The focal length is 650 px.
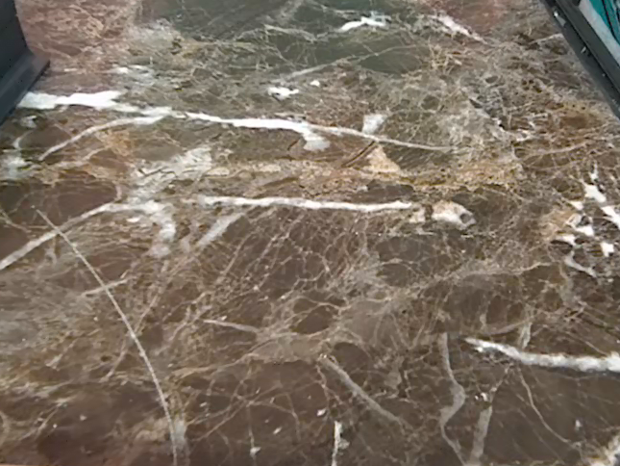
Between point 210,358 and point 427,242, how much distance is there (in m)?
0.089

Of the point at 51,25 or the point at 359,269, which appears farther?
the point at 51,25

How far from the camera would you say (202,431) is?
0.623ft

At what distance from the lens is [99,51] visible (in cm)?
29.4

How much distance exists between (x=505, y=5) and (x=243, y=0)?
144mm

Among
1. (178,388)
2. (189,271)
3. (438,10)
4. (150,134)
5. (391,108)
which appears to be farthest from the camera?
(438,10)

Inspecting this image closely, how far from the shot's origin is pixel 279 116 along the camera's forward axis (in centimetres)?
27.9

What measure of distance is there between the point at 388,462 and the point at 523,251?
0.098m

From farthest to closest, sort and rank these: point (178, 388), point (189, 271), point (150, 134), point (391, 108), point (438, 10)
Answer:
point (438, 10)
point (391, 108)
point (150, 134)
point (189, 271)
point (178, 388)

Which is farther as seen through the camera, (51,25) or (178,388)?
(51,25)

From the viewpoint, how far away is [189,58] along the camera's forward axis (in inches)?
11.73

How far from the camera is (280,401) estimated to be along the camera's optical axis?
197mm

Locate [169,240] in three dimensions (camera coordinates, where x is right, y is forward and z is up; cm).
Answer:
(-4.7, 23.2, -0.3)

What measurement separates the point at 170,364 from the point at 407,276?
0.085 m

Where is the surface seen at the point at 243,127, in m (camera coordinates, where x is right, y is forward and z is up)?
(-0.025, 0.272, 0.040)

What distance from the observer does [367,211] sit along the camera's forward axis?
249 millimetres

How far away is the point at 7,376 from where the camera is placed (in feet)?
0.647

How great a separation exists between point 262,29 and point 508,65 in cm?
12.2

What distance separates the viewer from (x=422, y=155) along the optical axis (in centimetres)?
27.2

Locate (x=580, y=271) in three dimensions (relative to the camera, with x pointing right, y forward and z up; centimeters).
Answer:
(10.5, 23.8, -1.4)

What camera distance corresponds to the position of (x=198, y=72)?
292mm

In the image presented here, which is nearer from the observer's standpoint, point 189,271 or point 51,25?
point 189,271

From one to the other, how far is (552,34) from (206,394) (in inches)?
10.29
